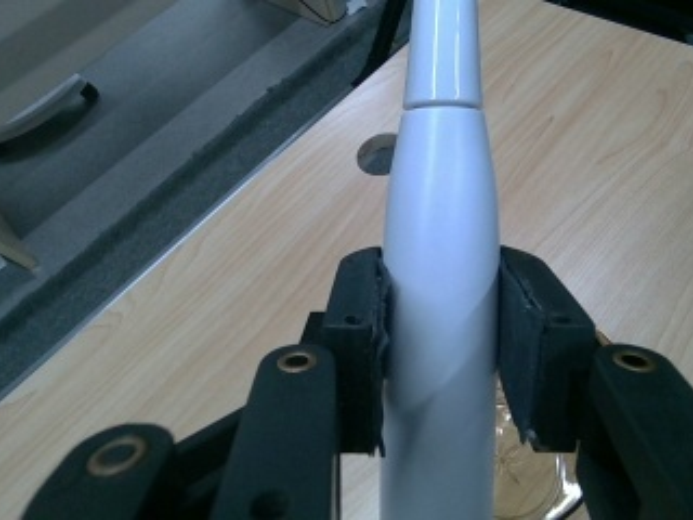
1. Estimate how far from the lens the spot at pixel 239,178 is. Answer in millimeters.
The camera is 1303 millimeters from the spot at pixel 239,178.
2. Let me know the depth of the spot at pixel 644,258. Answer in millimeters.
Somewhere near 305 millimeters.
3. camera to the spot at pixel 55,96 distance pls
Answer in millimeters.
The camera is 1545 millimeters from the spot at pixel 55,96.
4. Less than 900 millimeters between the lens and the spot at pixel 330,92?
Nope.
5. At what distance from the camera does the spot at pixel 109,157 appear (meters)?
It's about 1.464 meters away.
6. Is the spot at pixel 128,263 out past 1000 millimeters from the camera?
Yep.
